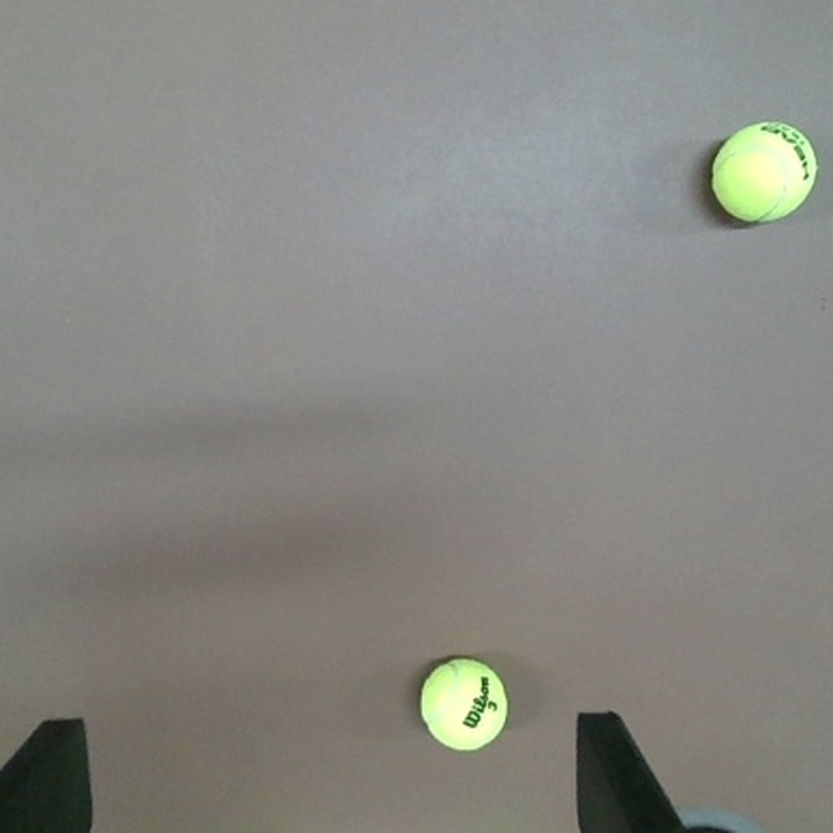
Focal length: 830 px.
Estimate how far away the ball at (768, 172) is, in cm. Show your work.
Real span ≈ 6.7 cm
Edge pixels: (712, 172), (816, 172)
Span in pixels = 816 − 712 = 104 px
Depth = focal length × real span ÷ span in pixels = 830 × 6.7 ÷ 104 = 53.5 cm
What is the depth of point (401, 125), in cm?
61.3
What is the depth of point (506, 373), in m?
0.644
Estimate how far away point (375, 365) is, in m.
0.645
